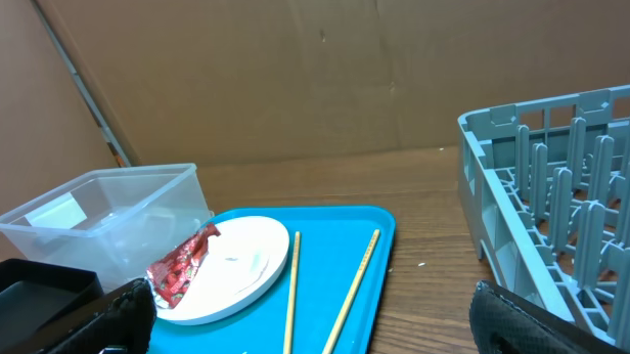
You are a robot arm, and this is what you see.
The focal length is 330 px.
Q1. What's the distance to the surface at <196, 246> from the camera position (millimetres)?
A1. 451 millimetres

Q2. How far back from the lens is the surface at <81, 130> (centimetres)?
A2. 96.1 centimetres

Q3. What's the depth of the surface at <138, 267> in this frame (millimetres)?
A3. 438 millimetres

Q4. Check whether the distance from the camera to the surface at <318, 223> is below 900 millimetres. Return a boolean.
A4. True

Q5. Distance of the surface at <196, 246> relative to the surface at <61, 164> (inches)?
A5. 28.7 inches

